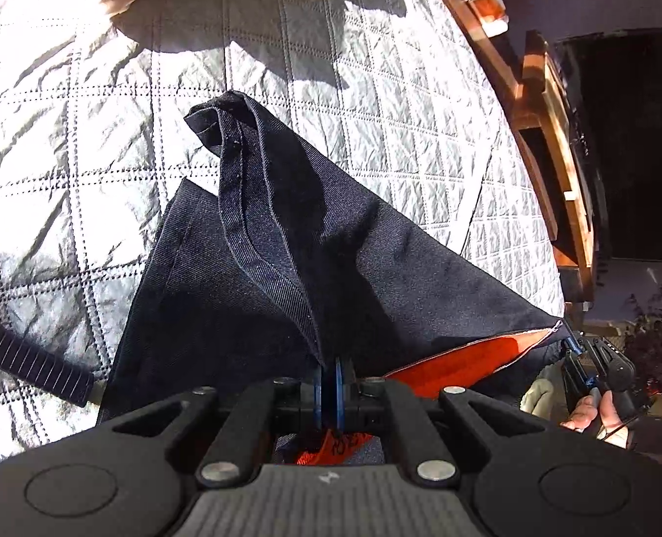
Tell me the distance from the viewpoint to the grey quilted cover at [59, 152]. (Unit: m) 0.139
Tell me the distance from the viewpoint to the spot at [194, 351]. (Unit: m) 0.190
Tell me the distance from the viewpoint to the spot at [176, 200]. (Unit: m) 0.185
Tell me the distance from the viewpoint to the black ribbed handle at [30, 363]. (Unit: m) 0.123
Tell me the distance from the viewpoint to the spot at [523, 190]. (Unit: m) 0.563
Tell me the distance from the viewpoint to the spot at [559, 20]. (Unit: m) 0.821
